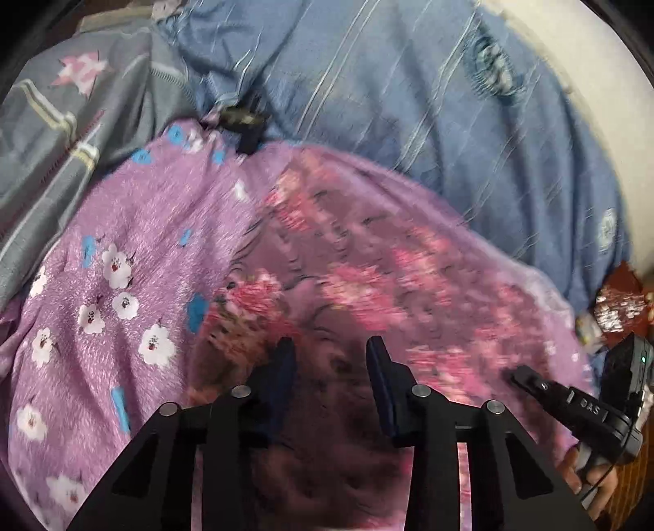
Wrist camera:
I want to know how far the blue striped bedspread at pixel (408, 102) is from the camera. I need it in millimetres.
239
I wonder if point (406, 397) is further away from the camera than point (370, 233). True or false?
False
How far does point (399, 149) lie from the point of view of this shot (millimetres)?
271
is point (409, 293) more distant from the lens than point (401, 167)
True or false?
False
